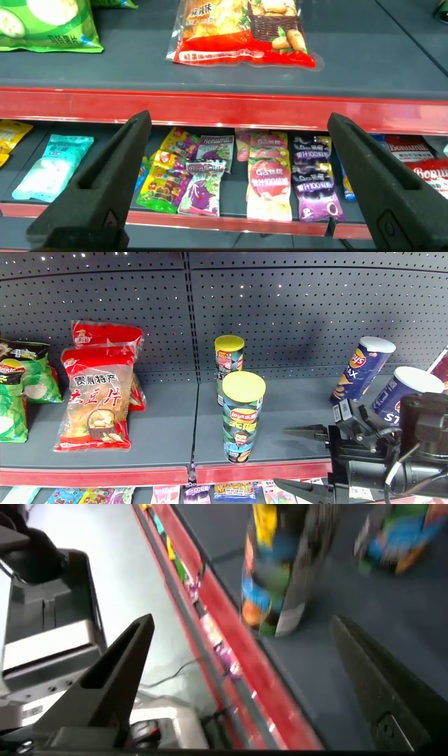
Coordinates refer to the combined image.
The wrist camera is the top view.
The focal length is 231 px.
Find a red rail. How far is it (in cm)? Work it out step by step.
Location: (224, 105)
Edge pixels: (223, 126), (224, 93)
Apparent span = sqrt((224 - 223)**2 + (126 - 93)**2) = 33 px
Actual span ~ 3.7 cm
Depth = focal length * actual span / apparent span = 231 * 3.7 / 33 = 25.9 cm
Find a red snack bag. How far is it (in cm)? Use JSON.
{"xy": [241, 31], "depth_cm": 27.3}
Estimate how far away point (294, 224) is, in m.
0.58
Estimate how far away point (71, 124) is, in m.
0.75
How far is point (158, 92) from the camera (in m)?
0.26
